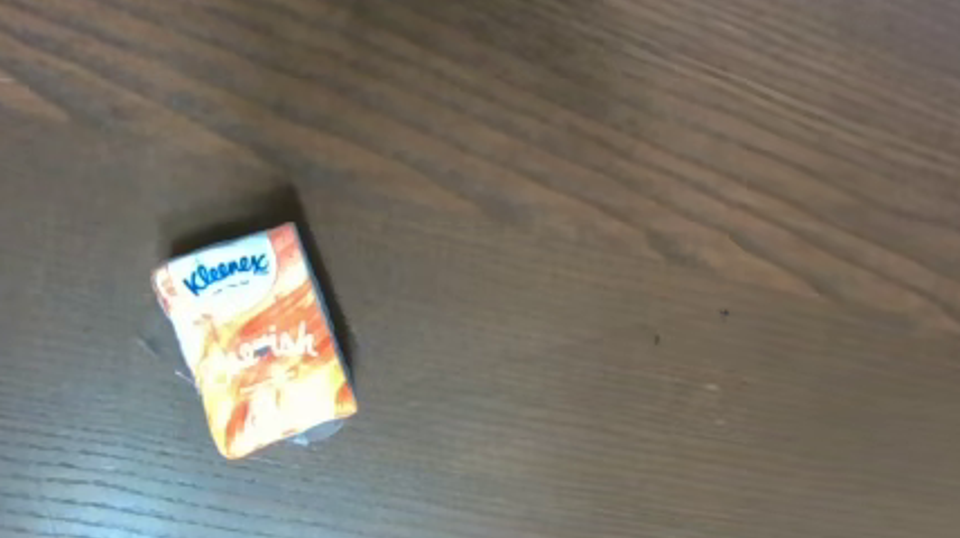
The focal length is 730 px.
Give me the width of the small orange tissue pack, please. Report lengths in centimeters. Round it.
approximately 5 centimetres

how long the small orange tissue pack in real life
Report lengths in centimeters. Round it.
approximately 7 centimetres

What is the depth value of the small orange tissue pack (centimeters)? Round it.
approximately 26 centimetres

